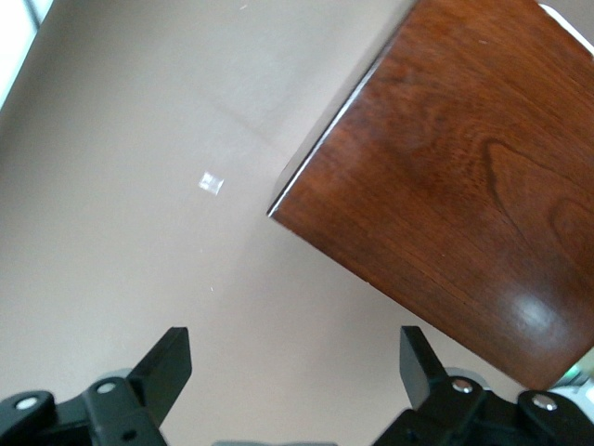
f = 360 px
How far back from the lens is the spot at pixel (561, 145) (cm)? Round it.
Approximately 30 cm

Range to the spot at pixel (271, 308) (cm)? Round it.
Approximately 57 cm

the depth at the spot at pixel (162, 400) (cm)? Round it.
Approximately 13 cm

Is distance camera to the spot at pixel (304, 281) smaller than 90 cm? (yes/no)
Yes

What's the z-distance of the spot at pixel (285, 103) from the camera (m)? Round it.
Approximately 0.49 m

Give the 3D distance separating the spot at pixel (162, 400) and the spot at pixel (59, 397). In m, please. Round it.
Approximately 0.65 m

